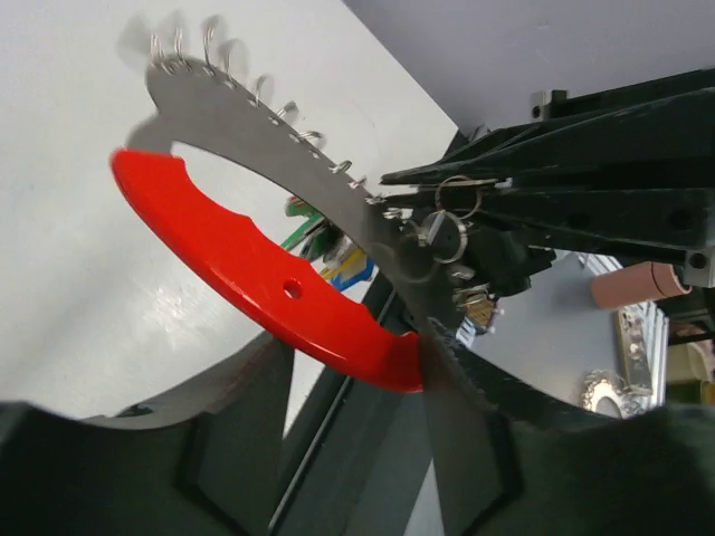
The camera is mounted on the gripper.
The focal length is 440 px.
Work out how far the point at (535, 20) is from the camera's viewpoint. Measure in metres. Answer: Measured from the camera, the point at (535, 20) is 0.585 metres away.
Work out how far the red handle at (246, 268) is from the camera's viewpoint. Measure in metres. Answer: Measured from the camera, the red handle at (246, 268) is 0.119 metres away.
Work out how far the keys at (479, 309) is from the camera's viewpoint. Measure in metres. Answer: Measured from the camera, the keys at (479, 309) is 0.597 metres away.
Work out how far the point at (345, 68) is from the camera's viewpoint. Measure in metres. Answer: Measured from the camera, the point at (345, 68) is 0.587 metres away.
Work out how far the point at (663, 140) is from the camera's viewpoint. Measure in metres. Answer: Measured from the camera, the point at (663, 140) is 0.152 metres away.
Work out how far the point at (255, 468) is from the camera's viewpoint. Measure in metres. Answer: Measured from the camera, the point at (255, 468) is 0.094 metres away.
